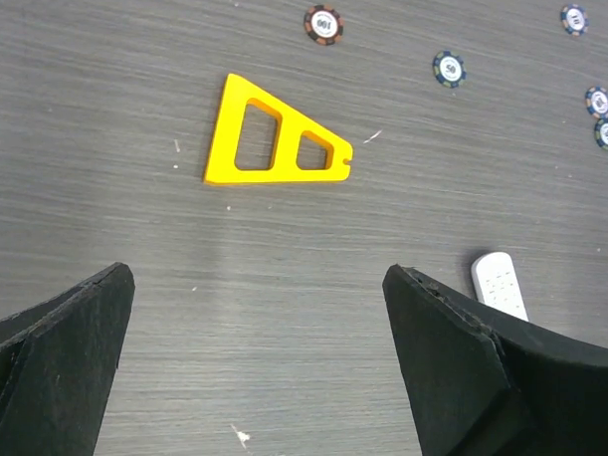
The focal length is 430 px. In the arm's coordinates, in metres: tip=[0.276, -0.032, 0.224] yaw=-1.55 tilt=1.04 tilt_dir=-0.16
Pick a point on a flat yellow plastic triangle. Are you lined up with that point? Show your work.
Flat yellow plastic triangle: pixel (275, 137)
Going straight down, the gripper lands at: (191, 276)
Gap right in the image ~ 0.071 m
Gap up in the image ~ 0.123 m
Image right, in the arm's axes = (cos(yaw), sin(yaw)) = (cos(-1.55), sin(-1.55)) = (0.021, -1.000)
Image up, in the arm's axes = (-sin(yaw), cos(yaw)) = (1.000, 0.021)
Move = gap right * image right + gap up * image up = 0.071 * (0.021, -1.000) + 0.123 * (1.000, 0.021) = (0.124, -0.068) m
New position = tip + move = (0.276, -0.032) + (0.124, -0.068) = (0.400, -0.100) m
Length of the move = sqrt(0.124**2 + (-0.068)**2) = 0.141 m
Lined up (within 0.02 m)? 0.141 >= 0.02, so no
